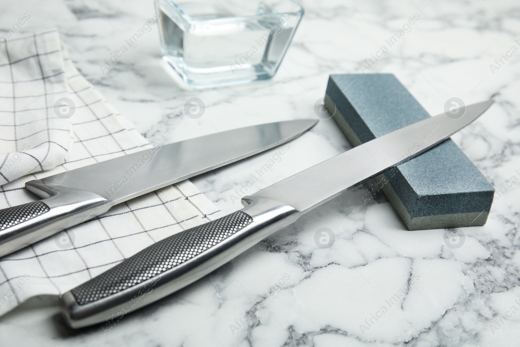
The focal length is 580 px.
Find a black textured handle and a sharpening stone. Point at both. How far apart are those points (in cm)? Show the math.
Black textured handle: at (161, 257), depth ≈ 30.0 cm
Sharpening stone: at (422, 175), depth ≈ 37.9 cm
Difference in the image plane ≈ 16.2 cm
Depth difference = 37.9 - 30.0 = 7.9 cm
Distance = √(difference in the image plane² + depth difference²) = √(16.2² + 7.9²) = 18.0 cm
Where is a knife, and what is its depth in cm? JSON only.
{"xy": [247, 222], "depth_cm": 32.0}
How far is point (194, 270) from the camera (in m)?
0.306
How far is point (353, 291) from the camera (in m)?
0.340
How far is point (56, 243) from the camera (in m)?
0.322
